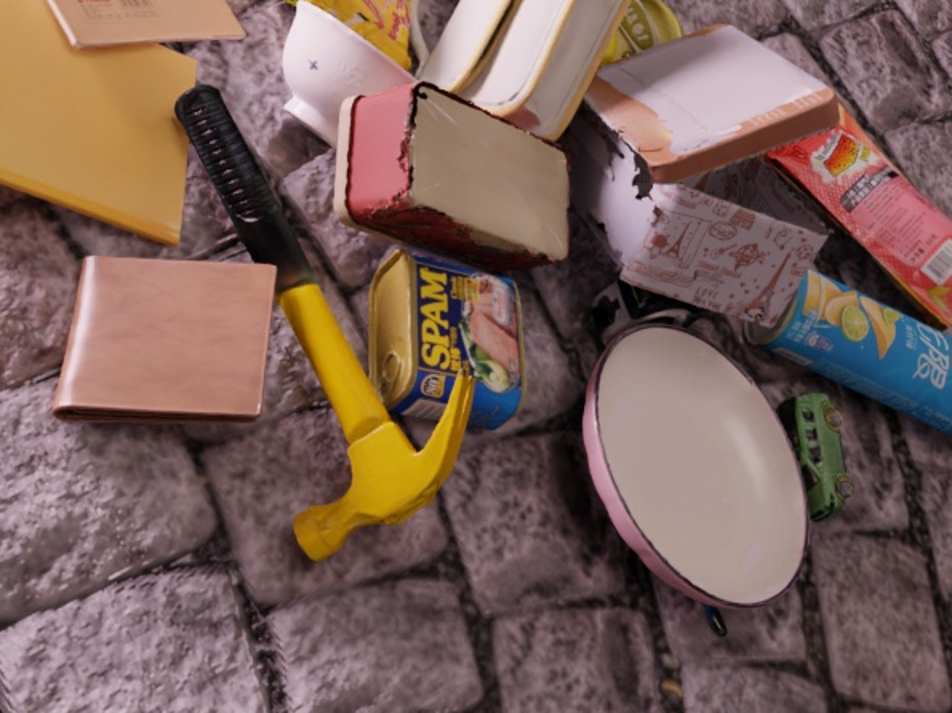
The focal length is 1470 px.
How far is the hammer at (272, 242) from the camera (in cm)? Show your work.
Opposite edges: (197, 85), (329, 557)
True size parallel to the image plane: about 29.2 cm
Size in pixels = sqrt((329 - 197)^2 + (557 - 85)^2) = 490 px
Distance = focal length * true size / size in pixels = 1470 * 29.2 / 490 = 87.6 cm
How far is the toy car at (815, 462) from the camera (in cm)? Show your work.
Opposite edges: (801, 394), (837, 513)
True size parallel to the image plane: about 8.6 cm
Size in pixels = sqrt((837 - 801)^2 + (513 - 394)^2) = 124 px
Distance = focal length * true size / size in pixels = 1470 * 8.6 / 124 = 102.0 cm
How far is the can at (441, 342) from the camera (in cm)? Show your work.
Opposite edges: (431, 255), (431, 420)
True size parallel to the image plane: about 10.4 cm
Size in pixels = 420 - 255 = 165 px
Distance = focal length * true size / size in pixels = 1470 * 10.4 / 165 = 92.7 cm
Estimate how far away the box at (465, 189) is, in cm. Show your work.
Opposite edges: (336, 139), (569, 214)
True size parallel to the image plane: about 15.5 cm
Size in pixels = sqrt((569 - 336)^2 + (214 - 139)^2) = 245 px
Distance = focal length * true size / size in pixels = 1470 * 15.5 / 245 = 93.0 cm
